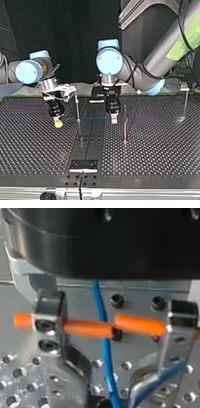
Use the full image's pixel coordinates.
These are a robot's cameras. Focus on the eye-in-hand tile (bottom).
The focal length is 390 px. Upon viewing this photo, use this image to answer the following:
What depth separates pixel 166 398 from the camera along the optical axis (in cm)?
9.6

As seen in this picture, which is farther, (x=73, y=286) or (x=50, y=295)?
(x=73, y=286)

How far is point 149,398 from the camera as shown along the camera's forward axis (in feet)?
0.319

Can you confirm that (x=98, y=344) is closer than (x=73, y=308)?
Yes

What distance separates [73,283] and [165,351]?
23.3cm

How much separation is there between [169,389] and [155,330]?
0.065ft

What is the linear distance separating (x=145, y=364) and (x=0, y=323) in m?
0.210

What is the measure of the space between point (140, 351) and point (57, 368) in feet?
0.603

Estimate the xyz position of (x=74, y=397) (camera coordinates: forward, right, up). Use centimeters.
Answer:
(10.0, -0.6, -2.3)

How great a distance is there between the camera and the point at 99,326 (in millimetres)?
81

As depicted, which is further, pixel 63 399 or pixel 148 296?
pixel 148 296

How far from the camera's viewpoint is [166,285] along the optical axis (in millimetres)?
308

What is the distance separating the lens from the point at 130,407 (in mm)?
103

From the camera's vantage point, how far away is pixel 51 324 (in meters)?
0.077

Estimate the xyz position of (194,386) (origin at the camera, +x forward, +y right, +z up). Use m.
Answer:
(0.252, 0.060, -0.050)

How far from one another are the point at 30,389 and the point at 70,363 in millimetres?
171

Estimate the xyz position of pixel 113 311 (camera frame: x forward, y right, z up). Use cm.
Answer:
(29.2, 1.0, -0.2)

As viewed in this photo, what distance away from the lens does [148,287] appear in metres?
0.307

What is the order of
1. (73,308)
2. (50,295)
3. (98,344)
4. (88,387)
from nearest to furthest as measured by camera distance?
(50,295)
(88,387)
(98,344)
(73,308)

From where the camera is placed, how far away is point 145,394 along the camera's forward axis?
96 mm

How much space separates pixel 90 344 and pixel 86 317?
0.024m

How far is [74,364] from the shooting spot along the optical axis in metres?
0.092

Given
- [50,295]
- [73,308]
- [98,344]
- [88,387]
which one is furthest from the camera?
[73,308]
